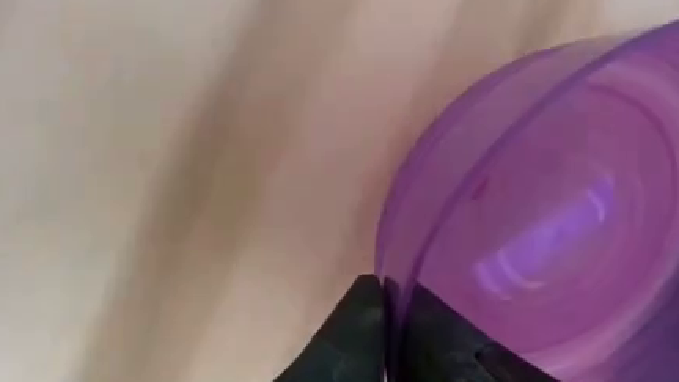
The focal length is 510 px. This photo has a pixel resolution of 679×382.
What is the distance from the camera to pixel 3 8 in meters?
0.086

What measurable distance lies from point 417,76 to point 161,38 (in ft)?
0.191

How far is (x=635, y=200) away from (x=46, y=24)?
0.467 feet

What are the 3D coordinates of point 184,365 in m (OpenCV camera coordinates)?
(-0.036, 0.040, 0.116)

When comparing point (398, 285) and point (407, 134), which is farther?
point (407, 134)

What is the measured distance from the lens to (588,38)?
14.3 centimetres

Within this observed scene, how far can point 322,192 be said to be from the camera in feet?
0.393

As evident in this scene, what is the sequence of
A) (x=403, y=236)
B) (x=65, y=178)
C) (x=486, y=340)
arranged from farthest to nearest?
(x=403, y=236) > (x=65, y=178) > (x=486, y=340)

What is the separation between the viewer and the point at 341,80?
0.115 meters

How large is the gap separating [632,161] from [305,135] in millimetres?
86

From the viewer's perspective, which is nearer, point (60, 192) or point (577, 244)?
point (60, 192)

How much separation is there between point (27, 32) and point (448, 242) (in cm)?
9.7

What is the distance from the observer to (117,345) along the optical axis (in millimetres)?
108

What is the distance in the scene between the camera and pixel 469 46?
12.7 centimetres

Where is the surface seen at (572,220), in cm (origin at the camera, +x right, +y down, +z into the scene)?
(6.1, 0.8, 13.2)

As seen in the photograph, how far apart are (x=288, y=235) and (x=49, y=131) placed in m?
0.053

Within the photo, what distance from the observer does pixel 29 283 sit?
0.098 m

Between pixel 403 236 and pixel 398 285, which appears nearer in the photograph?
pixel 398 285

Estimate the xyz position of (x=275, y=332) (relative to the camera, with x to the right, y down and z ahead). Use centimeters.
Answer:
(-1.6, 3.5, 12.4)

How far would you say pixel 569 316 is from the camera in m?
0.139

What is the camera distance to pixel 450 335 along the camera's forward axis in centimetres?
7.3

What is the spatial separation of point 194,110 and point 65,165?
26 mm

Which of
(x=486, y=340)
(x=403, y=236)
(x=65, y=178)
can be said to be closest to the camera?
(x=486, y=340)
